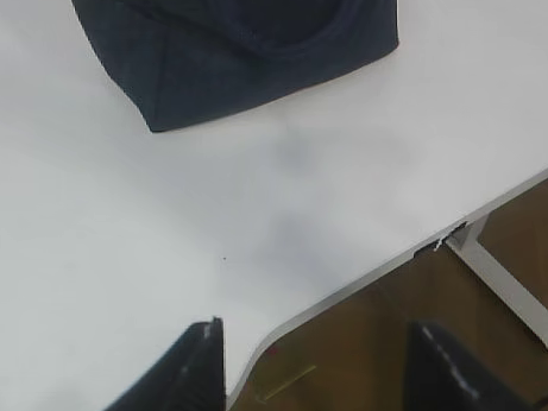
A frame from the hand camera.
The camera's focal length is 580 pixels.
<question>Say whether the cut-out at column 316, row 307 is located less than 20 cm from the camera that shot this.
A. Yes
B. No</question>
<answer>B.</answer>
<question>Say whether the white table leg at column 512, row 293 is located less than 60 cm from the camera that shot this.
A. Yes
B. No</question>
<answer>B.</answer>
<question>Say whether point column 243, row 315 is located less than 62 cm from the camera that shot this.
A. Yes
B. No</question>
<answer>A.</answer>
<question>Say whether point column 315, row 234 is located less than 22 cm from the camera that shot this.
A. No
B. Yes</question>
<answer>A.</answer>
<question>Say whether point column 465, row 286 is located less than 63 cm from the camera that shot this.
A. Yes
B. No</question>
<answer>B.</answer>
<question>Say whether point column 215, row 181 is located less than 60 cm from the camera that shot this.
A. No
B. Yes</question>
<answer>B.</answer>
